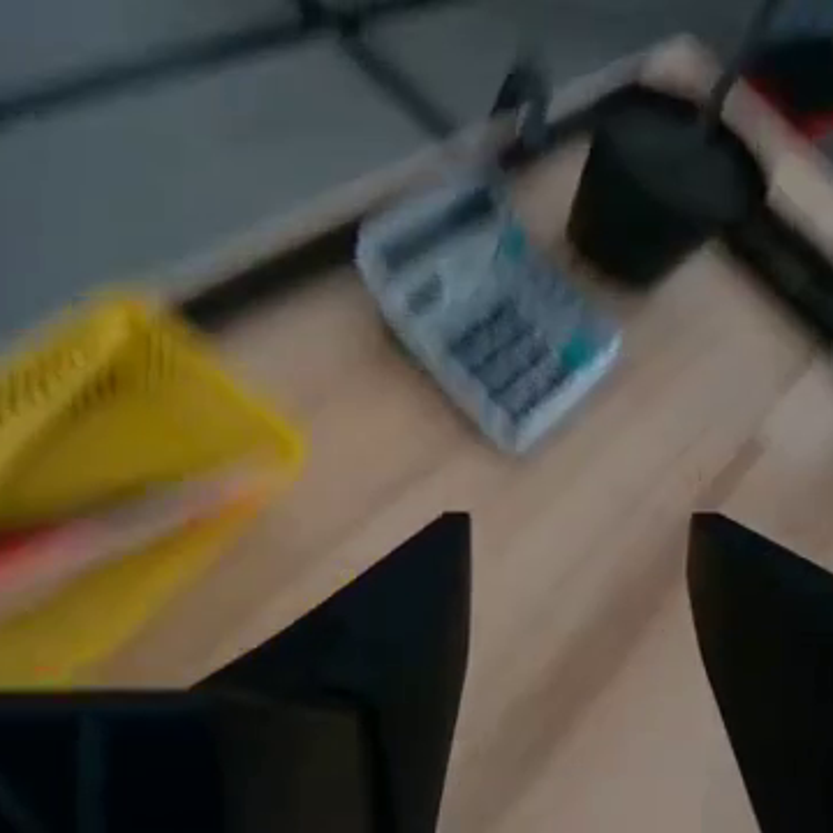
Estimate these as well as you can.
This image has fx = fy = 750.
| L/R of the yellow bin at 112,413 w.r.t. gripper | left |
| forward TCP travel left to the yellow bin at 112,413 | 0.232 meters |
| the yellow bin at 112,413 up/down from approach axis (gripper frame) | 0.059 meters down |
